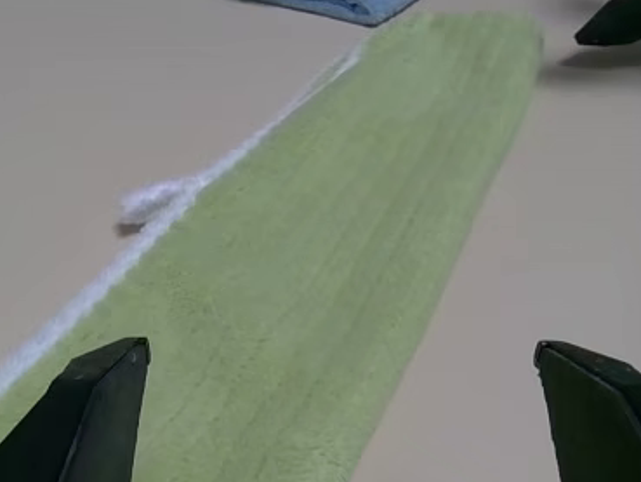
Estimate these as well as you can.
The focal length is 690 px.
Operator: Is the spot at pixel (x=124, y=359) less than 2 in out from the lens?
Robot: No
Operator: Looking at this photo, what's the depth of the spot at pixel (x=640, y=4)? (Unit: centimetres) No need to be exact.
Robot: It's about 33 cm away.
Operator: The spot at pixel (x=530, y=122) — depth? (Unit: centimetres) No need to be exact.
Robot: It's 31 cm away.
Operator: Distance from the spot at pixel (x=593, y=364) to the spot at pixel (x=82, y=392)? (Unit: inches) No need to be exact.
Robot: They're about 3 in apart.
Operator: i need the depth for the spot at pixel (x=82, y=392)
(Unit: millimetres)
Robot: It's roughly 91 mm from the lens.
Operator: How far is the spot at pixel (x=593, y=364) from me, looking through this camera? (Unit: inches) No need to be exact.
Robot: Close to 4 in.
